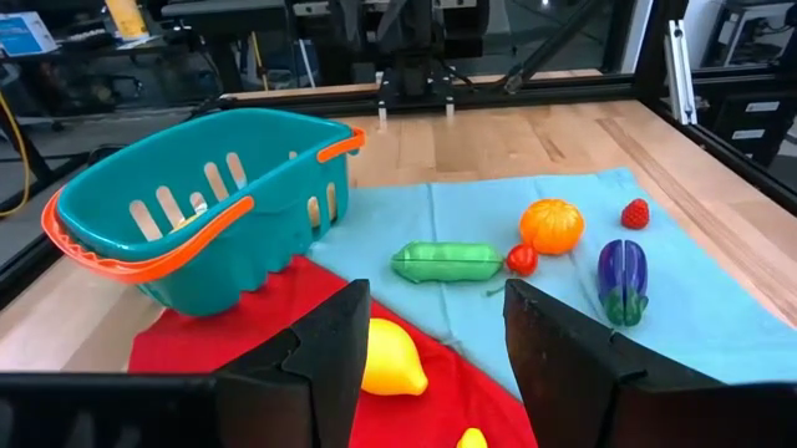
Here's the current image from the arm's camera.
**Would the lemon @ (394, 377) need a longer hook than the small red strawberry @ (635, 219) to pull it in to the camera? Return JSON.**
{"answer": "no"}

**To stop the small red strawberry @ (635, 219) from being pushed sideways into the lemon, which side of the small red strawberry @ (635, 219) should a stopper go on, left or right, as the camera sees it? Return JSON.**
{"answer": "left"}

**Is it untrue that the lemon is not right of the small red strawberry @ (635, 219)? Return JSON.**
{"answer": "no"}

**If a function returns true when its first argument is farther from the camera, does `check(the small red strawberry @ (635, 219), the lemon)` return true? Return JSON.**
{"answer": "yes"}

